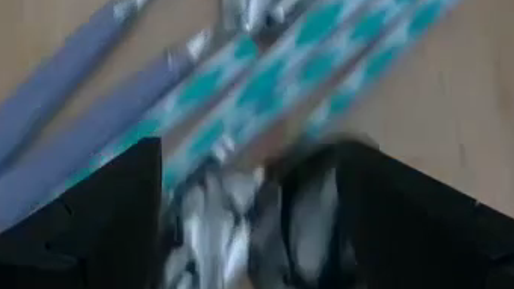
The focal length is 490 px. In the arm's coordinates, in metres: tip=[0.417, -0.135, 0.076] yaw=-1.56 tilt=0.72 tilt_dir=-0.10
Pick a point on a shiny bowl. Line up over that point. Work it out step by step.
Shiny bowl: at (203, 244)
Going straight down, the gripper lands at: (225, 202)
Gap right in the picture ≈ -0.007 m
Gap up in the picture ≈ -0.014 m
Picture right, in the arm's axes = (cos(yaw), sin(yaw)) = (cos(-1.56), sin(-1.56)) = (0.011, -1.000)
Picture up, in the arm's axes = (-sin(yaw), cos(yaw)) = (1.000, 0.011)
Move = gap right × picture right + gap up × picture up = -0.007 × (0.011, -1.000) + (-0.014) × (1.000, 0.011) = (-0.014, 0.007) m
Target = tip + move = (0.417, -0.135) + (-0.014, 0.007) = (0.403, -0.128) m
Distance to move = √((-0.014)² + 0.007²) = 0.016 m
Lined up to begin with (within 0.02 m)? 0.016 < 0.02, so yes
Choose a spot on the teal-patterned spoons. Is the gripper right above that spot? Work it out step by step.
Teal-patterned spoons: at (331, 55)
Going straight down, the gripper lands at: (225, 202)
Gap right in the picture ≈ 0.043 m
Gap up in the picture ≈ 0.057 m
Picture right, in the arm's axes = (cos(yaw), sin(yaw)) = (cos(-1.56), sin(-1.56)) = (0.011, -1.000)
Picture up, in the arm's axes = (-sin(yaw), cos(yaw)) = (1.000, 0.011)
Move = gap right × picture right + gap up × picture up = 0.043 × (0.011, -1.000) + 0.057 × (1.000, 0.011) = (0.057, -0.042) m
Target = tip + move = (0.417, -0.135) + (0.057, -0.042) = (0.474, -0.177) m
Distance to move = √(0.057² + (-0.042)²) = 0.071 m
Lined up (within 0.02 m)? 0.071 ≥ 0.02, so no
